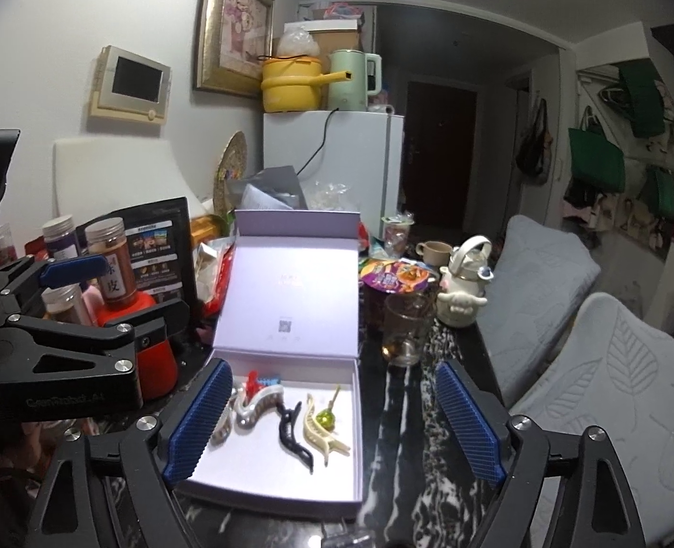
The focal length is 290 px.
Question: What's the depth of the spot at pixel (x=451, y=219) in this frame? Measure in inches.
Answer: 145.2 inches

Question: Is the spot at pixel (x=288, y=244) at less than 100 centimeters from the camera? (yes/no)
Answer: Yes

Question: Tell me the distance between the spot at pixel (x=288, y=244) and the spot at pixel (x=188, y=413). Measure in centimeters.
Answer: 45.4 centimeters

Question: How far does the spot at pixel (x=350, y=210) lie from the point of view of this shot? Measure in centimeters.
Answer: 83.9 centimeters

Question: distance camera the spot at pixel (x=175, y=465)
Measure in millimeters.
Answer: 65 millimeters

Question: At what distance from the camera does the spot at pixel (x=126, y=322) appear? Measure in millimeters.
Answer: 107 millimeters

